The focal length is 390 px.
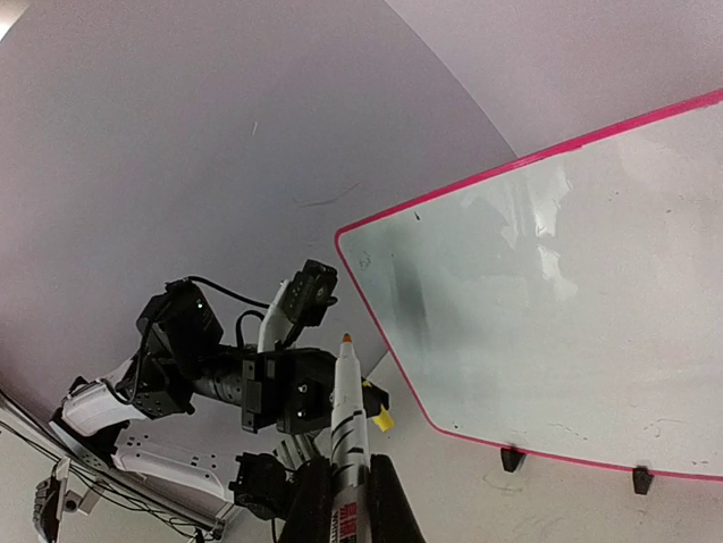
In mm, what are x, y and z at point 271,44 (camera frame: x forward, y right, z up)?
(595, -155, 397)

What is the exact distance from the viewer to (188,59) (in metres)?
0.548

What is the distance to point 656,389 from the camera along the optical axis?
0.749 ft

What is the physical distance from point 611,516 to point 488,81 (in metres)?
0.733

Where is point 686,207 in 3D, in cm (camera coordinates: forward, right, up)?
(16.6, 18.3, 3.6)

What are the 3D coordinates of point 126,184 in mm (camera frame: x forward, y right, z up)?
(551, -384, 143)

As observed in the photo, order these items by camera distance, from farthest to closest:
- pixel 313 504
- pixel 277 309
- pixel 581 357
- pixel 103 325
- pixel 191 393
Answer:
pixel 103 325 > pixel 191 393 > pixel 277 309 > pixel 581 357 > pixel 313 504

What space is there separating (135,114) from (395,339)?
21.17 inches

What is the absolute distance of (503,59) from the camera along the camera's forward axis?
60.3 cm

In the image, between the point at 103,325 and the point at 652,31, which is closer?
the point at 652,31

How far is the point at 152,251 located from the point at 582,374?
62.2 cm

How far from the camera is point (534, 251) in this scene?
263 millimetres

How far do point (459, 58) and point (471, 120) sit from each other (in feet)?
0.456

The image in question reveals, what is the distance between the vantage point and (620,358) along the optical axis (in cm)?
24.4

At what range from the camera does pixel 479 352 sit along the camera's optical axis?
358mm

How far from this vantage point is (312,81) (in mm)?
635

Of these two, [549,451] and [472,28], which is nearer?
[549,451]

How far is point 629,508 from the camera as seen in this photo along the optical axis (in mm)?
263

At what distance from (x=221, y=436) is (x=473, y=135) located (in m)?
0.799

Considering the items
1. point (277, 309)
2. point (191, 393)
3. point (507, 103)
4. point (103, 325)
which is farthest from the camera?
point (507, 103)

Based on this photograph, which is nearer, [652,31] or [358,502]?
[358,502]

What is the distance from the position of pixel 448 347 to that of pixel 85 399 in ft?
1.447

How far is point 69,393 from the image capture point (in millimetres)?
429
